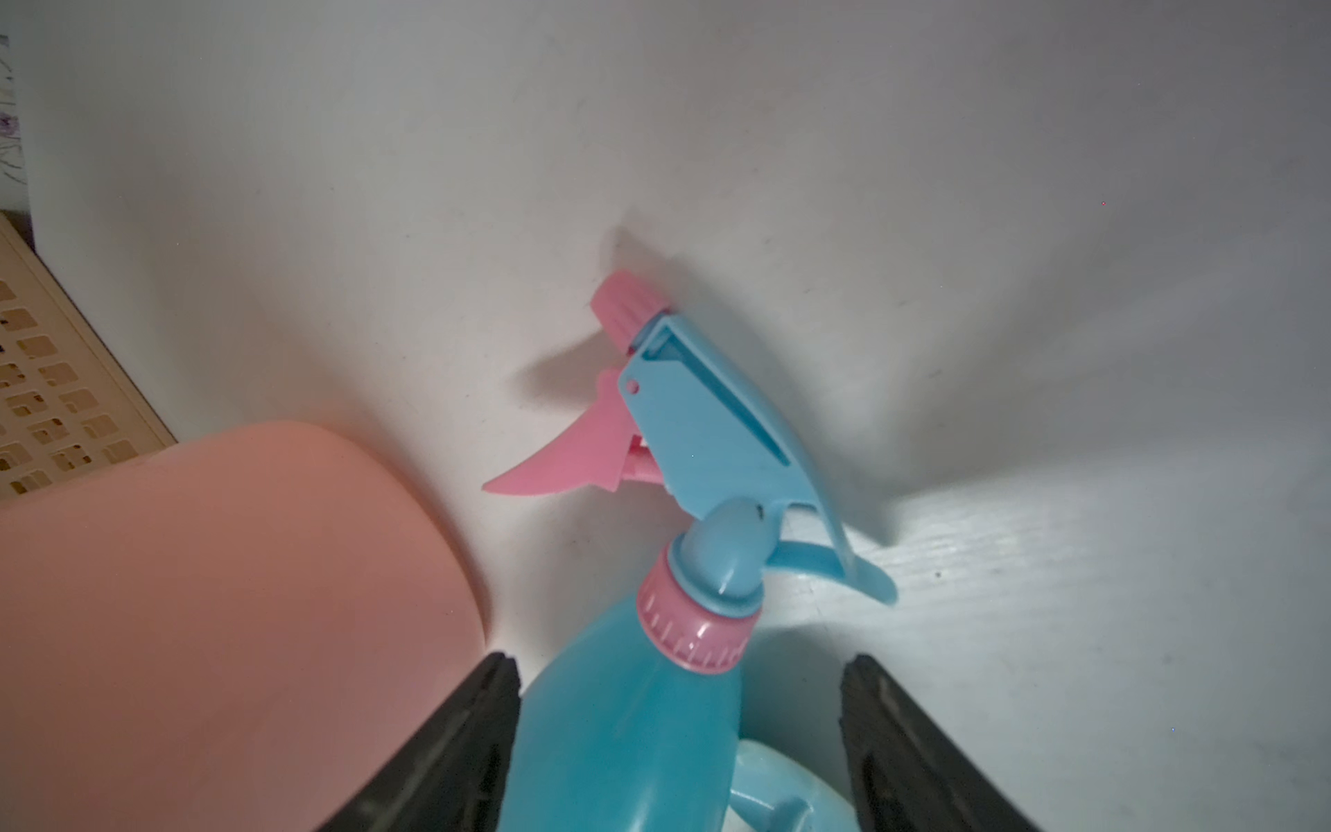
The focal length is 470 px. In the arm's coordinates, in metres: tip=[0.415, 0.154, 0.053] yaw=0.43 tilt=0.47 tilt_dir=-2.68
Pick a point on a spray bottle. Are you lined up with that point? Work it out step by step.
Spray bottle: at (626, 726)
Going straight down, the gripper lands at: (699, 628)
Error right in the image ~ -0.010 m
Error up in the image ~ -0.020 m
Image right, in the arm's axes = (cos(yaw), sin(yaw)) = (cos(0.43), sin(0.43)) = (0.909, 0.417)
Image up, in the arm's axes = (-sin(yaw), cos(yaw)) = (-0.417, 0.909)
Move = error right * image right + error up * image up = -0.010 * (0.909, 0.417) + (-0.020) * (-0.417, 0.909) = (-0.001, -0.022) m
Target = tip + move = (0.415, 0.154) + (-0.001, -0.022) = (0.414, 0.132) m
Length of the move = sqrt((-0.001)**2 + (-0.022)**2) = 0.022 m
Lined up (within 0.02 m)? 0.022 >= 0.02, so no
